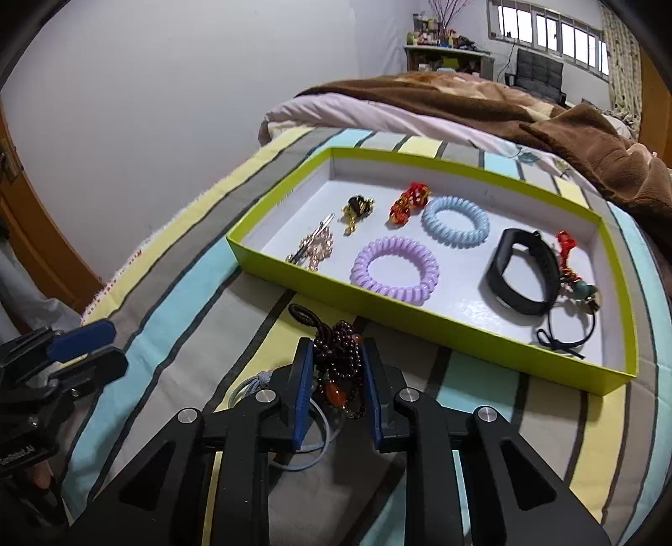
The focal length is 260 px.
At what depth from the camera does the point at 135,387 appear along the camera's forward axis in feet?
0.437

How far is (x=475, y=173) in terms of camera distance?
0.601ft

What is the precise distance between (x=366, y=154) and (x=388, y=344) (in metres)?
0.179

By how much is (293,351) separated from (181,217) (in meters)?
0.224

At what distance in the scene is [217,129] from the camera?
101.6cm

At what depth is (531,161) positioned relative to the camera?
0.330 meters

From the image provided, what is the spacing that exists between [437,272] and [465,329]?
0.178ft

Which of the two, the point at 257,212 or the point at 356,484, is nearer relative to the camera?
the point at 356,484

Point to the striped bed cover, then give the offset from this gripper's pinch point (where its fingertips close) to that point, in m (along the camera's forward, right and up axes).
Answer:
[176, 303], offset (0.048, -0.126, 0.020)

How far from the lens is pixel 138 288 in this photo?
19.4 cm

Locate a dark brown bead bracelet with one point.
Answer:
(336, 357)

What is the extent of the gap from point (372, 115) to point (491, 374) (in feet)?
1.832

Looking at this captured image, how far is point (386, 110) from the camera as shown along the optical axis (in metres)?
0.487

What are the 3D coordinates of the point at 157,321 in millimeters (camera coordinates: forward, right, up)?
(167, -139, -31)

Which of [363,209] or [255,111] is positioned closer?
[363,209]

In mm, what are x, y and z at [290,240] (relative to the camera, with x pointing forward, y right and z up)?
(200, -35, 33)

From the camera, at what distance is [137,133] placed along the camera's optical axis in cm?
72.6

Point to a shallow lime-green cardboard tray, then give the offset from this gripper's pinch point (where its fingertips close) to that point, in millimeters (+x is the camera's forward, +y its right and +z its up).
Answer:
(423,326), offset (-9, 43, 15)

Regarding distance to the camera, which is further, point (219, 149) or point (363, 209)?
point (219, 149)

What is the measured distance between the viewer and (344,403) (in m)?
0.110
